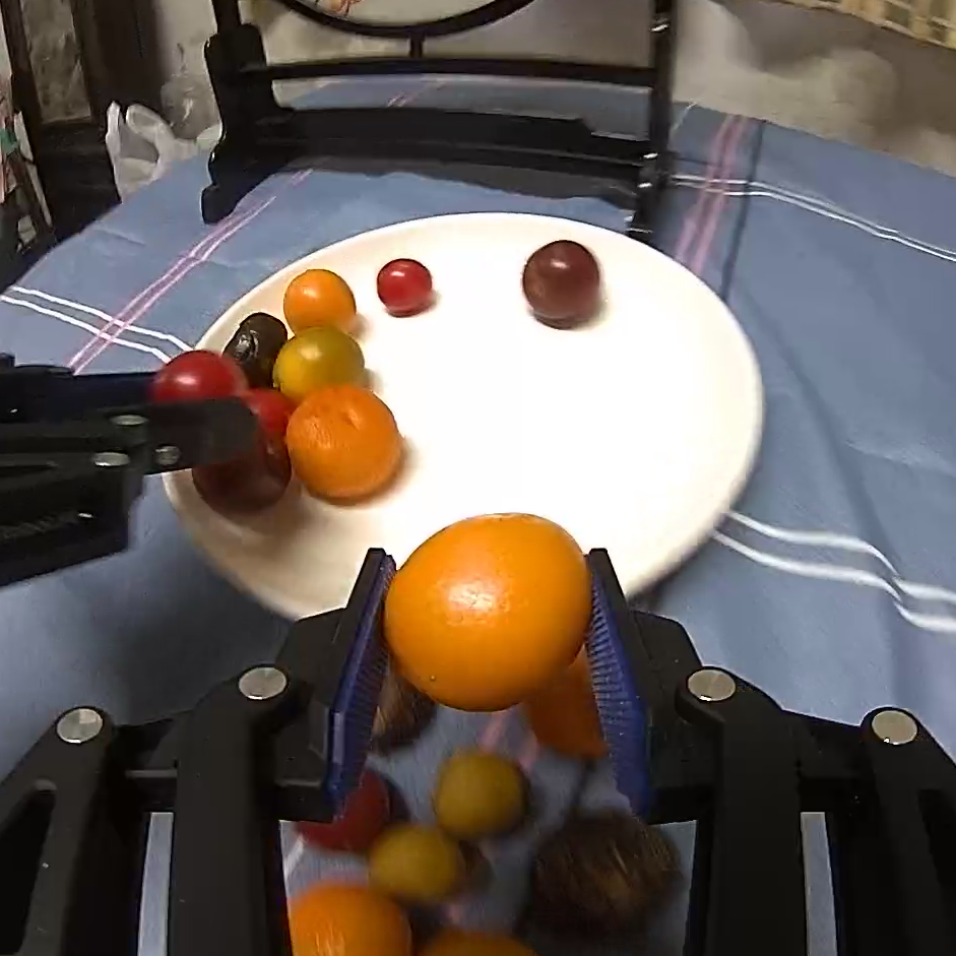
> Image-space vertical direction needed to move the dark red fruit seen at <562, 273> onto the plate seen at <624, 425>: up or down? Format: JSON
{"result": "down"}
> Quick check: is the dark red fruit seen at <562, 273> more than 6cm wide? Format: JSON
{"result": false}
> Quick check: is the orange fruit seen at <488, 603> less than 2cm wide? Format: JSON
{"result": false}
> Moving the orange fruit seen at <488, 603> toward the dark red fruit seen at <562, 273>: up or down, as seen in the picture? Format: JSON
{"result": "up"}
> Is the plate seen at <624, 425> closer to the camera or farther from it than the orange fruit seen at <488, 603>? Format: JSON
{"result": "farther"}
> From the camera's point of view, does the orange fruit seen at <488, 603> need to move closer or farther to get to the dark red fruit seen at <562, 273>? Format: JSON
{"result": "farther"}
